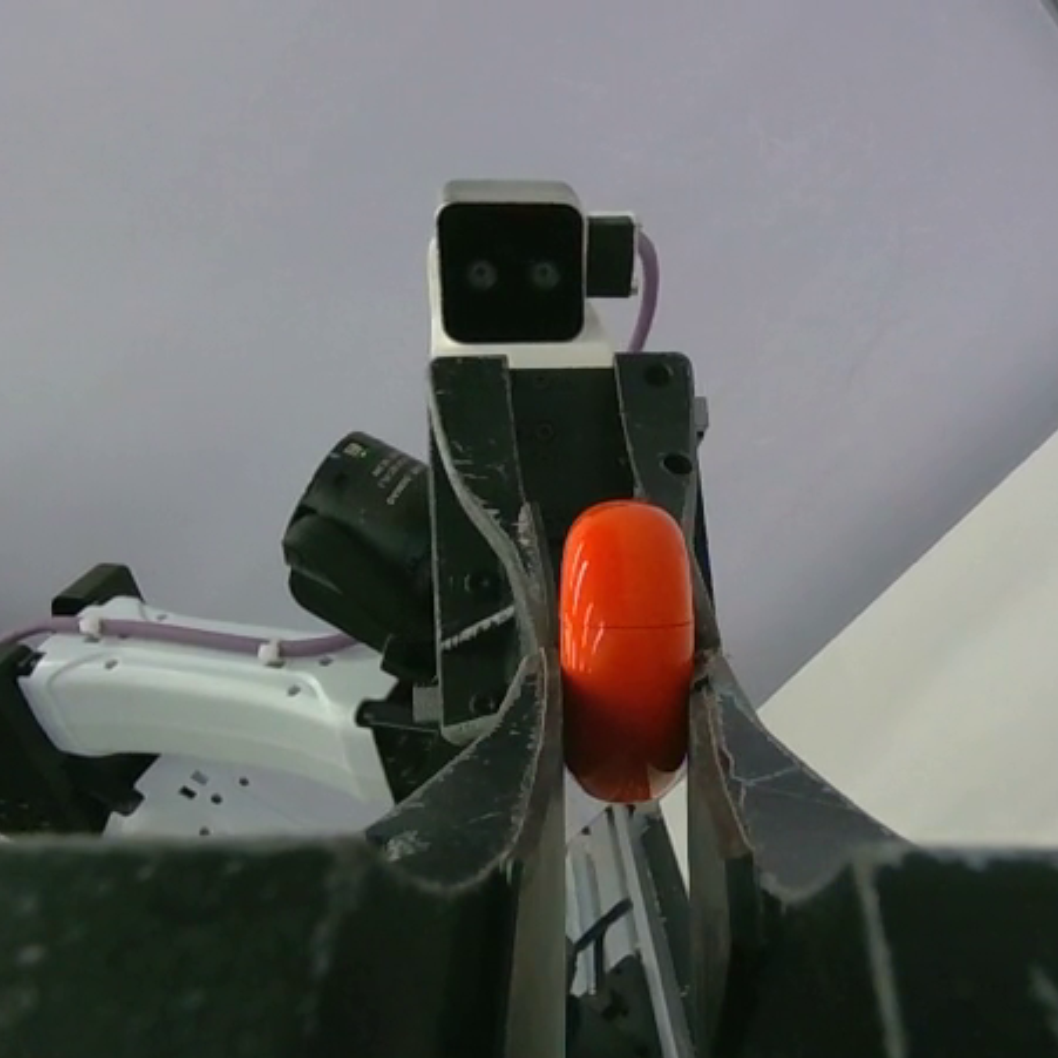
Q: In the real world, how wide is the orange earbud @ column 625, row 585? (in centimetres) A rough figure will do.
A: 2
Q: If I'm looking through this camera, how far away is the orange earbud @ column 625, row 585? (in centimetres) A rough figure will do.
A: 13
